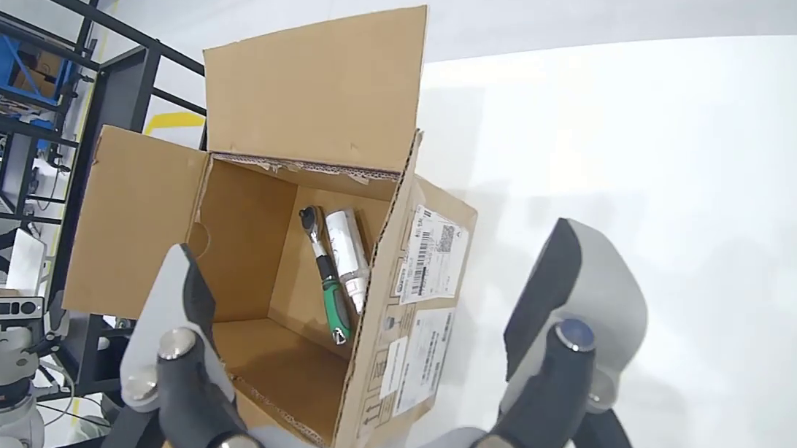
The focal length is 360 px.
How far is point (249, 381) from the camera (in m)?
0.35
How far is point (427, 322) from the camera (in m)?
0.34
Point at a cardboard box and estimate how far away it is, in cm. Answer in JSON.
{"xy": [311, 110], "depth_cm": 33.3}
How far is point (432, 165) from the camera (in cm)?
44.4
